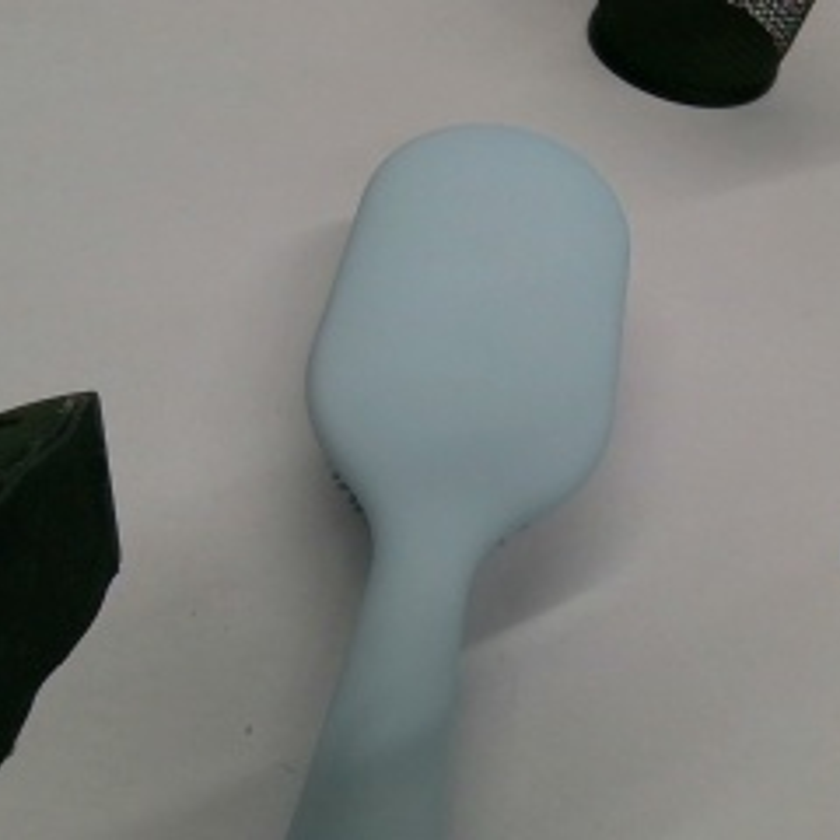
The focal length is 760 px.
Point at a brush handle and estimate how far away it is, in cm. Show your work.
Location: (376, 796)
Endpoints: (336, 686), (458, 700)
Span in the image = sqrt((458 - 336)**2 + (700 - 686)**2) = 123 px
Actual span ~ 2.3 cm
Depth = focal length * actual span / span in the image = 760 * 2.3 / 123 = 14.2 cm
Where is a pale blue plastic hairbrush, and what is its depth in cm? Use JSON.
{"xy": [463, 376], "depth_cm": 16.7}
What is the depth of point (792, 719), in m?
0.174
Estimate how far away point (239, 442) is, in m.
0.195
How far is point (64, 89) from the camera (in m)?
0.262
